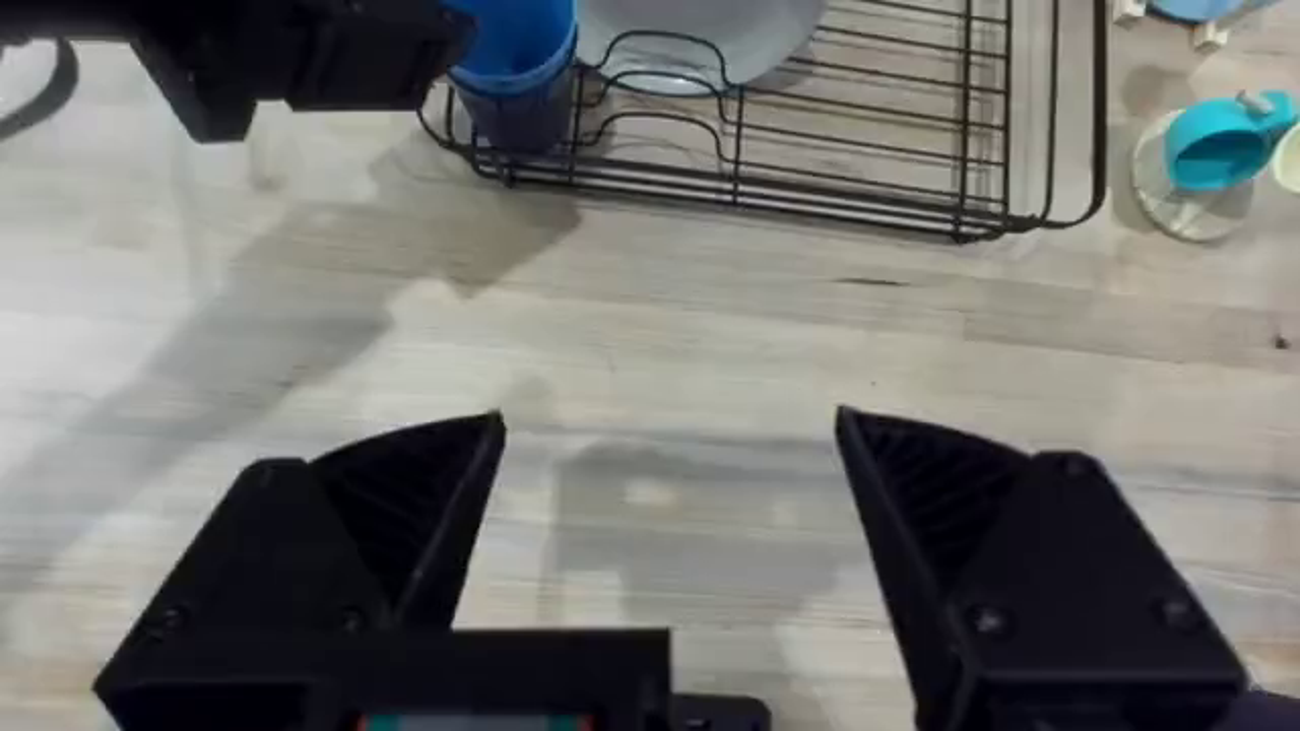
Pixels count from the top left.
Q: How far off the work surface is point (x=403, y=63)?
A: approximately 24.0 cm
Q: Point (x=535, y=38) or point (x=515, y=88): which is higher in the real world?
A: point (x=515, y=88)
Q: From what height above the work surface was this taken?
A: approximately 48.6 cm
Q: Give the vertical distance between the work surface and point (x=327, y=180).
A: approximately 0.0 cm
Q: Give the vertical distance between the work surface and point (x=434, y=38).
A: approximately 24.3 cm
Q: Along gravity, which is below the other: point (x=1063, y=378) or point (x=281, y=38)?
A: point (x=1063, y=378)
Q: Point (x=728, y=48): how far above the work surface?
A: approximately 3.6 cm
